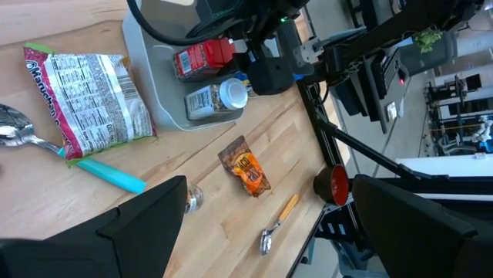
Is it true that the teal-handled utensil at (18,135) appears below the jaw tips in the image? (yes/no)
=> No
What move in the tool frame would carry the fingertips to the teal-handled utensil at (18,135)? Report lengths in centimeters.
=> 24.6 to the left, 2.5 down, 14.2 forward
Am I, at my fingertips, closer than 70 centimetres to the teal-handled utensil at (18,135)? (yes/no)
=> Yes
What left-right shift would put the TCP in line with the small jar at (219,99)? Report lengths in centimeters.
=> 5.2 to the left
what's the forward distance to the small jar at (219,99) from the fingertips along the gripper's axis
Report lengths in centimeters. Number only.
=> 26.0
